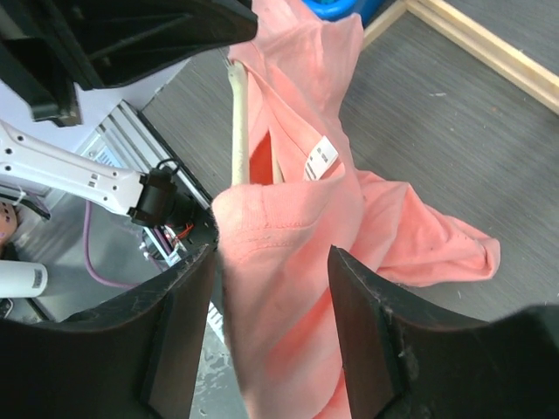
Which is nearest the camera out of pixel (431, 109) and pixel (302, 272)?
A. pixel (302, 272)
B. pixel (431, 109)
A.

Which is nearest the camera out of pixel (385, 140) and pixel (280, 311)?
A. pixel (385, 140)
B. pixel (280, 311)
B.

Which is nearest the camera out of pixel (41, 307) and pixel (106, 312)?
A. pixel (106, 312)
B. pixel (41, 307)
A.

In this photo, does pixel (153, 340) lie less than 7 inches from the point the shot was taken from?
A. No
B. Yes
B.

